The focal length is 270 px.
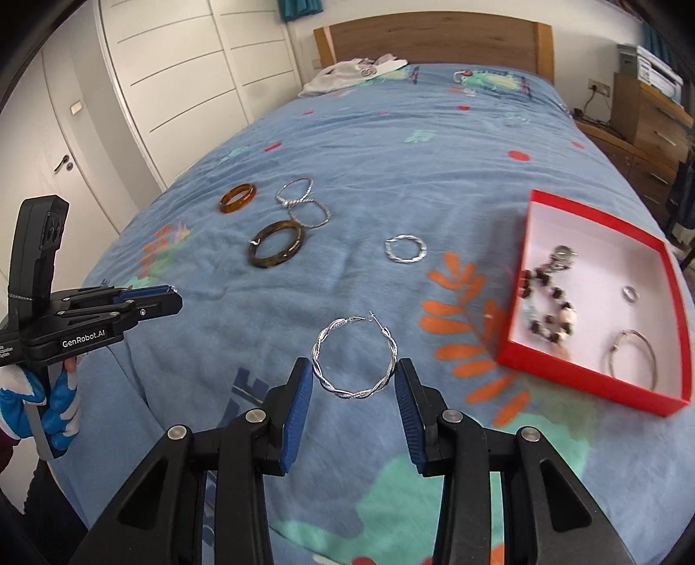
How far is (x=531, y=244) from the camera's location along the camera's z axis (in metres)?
0.235

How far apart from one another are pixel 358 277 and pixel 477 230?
0.139 m

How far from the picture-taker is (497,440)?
68 mm

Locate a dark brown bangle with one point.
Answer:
[276, 250]

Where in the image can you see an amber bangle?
(236,198)

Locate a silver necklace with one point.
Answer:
(302, 203)

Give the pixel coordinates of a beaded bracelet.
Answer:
[548, 304]

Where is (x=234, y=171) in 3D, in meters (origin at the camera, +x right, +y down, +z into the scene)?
(-0.268, -0.283, 0.516)

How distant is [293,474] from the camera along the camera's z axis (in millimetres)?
159

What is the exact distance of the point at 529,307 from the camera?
0.193 meters

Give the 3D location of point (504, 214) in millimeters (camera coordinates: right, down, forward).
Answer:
(177, -96, 270)

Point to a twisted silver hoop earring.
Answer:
[355,354]

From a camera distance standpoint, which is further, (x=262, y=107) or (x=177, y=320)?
(x=262, y=107)

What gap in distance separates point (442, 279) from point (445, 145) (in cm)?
34.1

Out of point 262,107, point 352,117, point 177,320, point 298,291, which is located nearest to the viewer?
point 298,291

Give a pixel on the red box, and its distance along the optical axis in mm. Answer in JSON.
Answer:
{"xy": [577, 370], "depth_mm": 128}

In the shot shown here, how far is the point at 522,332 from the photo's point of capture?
18.2 centimetres

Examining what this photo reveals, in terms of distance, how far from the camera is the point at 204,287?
30.6 centimetres

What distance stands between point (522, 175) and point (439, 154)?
144 millimetres

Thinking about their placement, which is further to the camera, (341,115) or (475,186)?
(341,115)

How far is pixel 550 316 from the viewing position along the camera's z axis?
0.183m

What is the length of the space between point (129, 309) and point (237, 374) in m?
0.112

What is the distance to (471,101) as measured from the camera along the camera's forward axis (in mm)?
664
